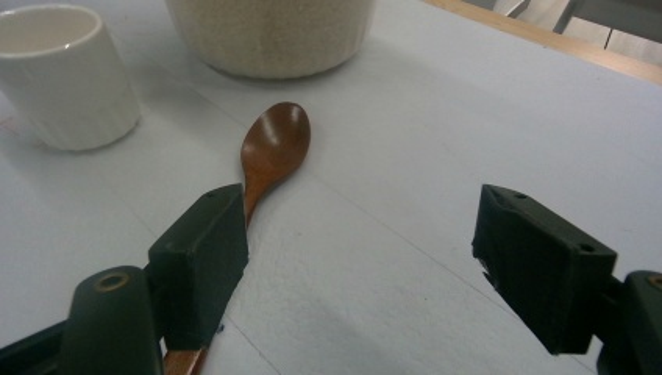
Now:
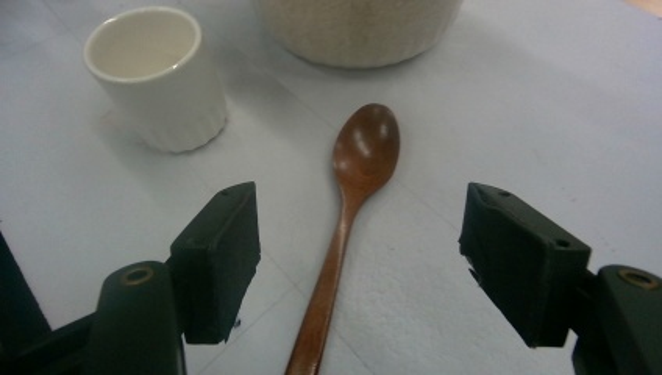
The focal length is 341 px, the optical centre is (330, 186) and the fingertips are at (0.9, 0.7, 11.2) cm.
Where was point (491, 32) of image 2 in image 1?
[402, 54]
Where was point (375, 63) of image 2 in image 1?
[290, 71]
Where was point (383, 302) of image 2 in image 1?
[286, 287]
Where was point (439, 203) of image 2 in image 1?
[351, 191]
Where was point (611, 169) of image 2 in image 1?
[516, 158]
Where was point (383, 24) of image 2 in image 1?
[289, 28]
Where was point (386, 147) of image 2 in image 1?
[297, 141]
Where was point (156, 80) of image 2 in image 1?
[43, 58]
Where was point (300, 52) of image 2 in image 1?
[218, 63]
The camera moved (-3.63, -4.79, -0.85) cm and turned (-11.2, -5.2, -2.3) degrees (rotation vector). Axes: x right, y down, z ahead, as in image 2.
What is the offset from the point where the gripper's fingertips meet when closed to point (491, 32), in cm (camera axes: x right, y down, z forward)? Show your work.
Match in image 1: (402, 54)
Lens distortion: small
Without the rotation = (402, 54) rotated by (11.2, 5.2, 2.3) degrees = (452, -31)
Disparity in y = -31 - 32 = -63 px
Pixels from centre = -31 - 186 = -217 px
Depth = (focal length × move down - pixels from centre × move ahead) / disparity = (341 × (-4.79) - (-217) × (-0.85)) / (-63) = (-1633.39 - 184.45) / (-63) = -1817.84 / (-63) = 28.9 cm
Right of the camera ≈ 13.8 cm
Down from the camera ≈ -13.3 cm
Offset = (right, down, depth) - fingertips = (13.8, -13.3, 28.9) - (0.9, 0.7, 11.2) = (12.9, -14.0, 17.7) cm
Would closing now pinch that exact spot? no
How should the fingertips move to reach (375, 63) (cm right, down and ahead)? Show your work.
Match in image 1: (290, 71)
Lens distortion: small
Without the rotation = (290, 71) rotated by (11.2, 5.2, 2.3) degrees = (325, -10)
Disparity in y = -10 - 63 = -73 px
Pixels from centre = -10 - 186 = -196 px
Depth = (focal length × move down - pixels from centre × move ahead) / disparity = (341 × (-4.79) - (-196) × (-0.85)) / (-73) = (-1633.39 - 166.6) / (-73) = -1799.99 / (-73) = 24.7 cm
Right of the camera = (x - centre x) × depth / focal length = (375 - 330) × 24.7 / 341 = 3.3 cm
Down from the camera = (y - centre y) × depth / focal length = (63 - 186) × 24.7 / 341 = -8.9 cm
Offset = (right, down, depth) - fingertips = (3.3, -8.9, 24.7) - (0.9, 0.7, 11.2) = (2.4, -9.6, 13.5) cm
Would closing now pinch that exact spot? no
